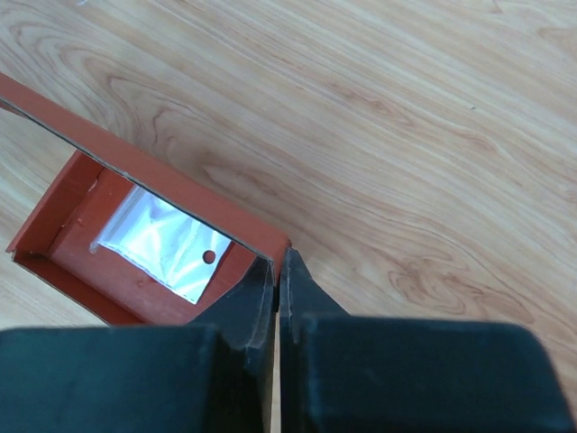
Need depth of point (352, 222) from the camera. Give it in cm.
approximately 22.6 cm
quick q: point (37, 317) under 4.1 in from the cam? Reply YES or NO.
NO
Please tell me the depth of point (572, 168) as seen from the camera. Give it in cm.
approximately 22.8 cm
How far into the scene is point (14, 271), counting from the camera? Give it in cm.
approximately 22.5 cm
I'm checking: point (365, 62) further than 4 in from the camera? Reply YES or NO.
YES
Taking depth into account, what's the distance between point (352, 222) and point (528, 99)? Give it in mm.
approximately 129 mm
